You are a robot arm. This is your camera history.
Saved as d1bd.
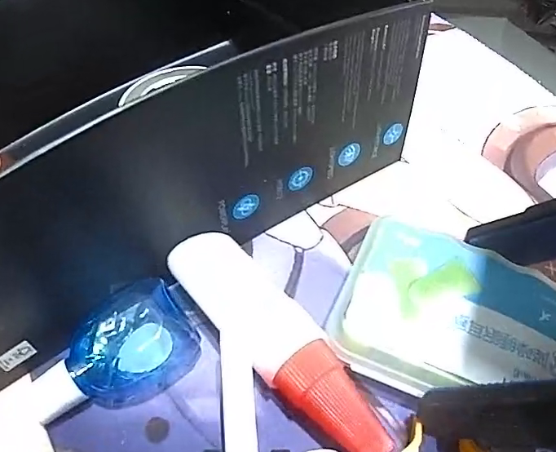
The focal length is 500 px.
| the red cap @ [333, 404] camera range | 12 centimetres |
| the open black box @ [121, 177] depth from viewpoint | 12 centimetres |
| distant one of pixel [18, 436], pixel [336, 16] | Pixel [336, 16] |
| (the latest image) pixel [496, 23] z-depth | 29 centimetres |
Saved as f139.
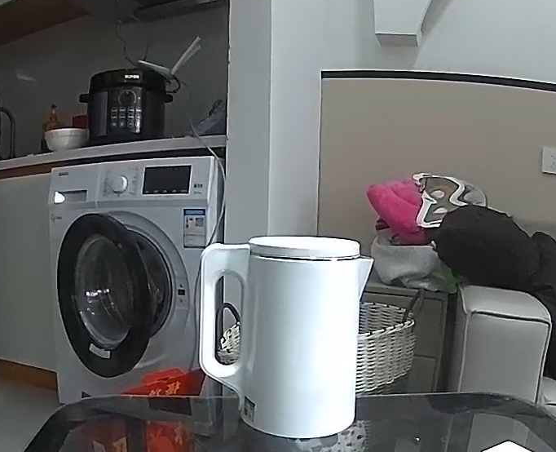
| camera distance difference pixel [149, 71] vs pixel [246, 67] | 26 centimetres |
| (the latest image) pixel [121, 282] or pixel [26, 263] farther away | Pixel [26, 263] |
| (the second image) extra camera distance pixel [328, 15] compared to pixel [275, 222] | 46 centimetres |
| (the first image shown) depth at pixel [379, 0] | 16 centimetres |
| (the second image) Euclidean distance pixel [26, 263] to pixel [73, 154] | 48 centimetres |
